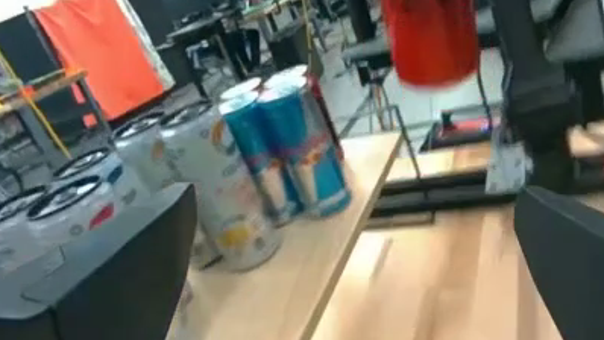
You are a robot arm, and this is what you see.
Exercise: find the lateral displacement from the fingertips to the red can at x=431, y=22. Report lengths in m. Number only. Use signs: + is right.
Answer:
0.074
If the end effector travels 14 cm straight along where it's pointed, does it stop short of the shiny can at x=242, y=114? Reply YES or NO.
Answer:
YES
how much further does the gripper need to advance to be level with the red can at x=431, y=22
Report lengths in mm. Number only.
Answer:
255
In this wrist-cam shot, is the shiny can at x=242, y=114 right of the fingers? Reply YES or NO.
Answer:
NO
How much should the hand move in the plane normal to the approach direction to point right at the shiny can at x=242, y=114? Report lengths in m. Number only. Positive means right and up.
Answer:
(-0.078, -0.100)
